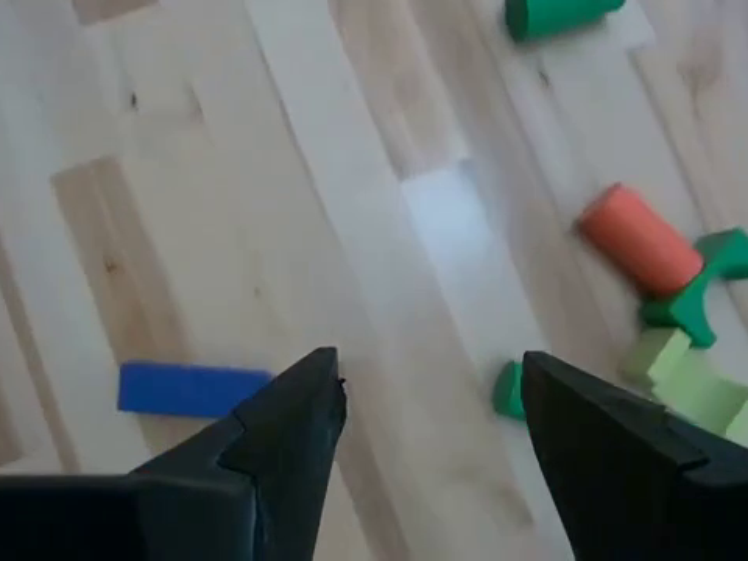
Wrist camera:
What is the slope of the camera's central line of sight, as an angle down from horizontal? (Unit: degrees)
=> 85
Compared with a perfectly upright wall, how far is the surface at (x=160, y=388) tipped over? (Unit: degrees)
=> 89
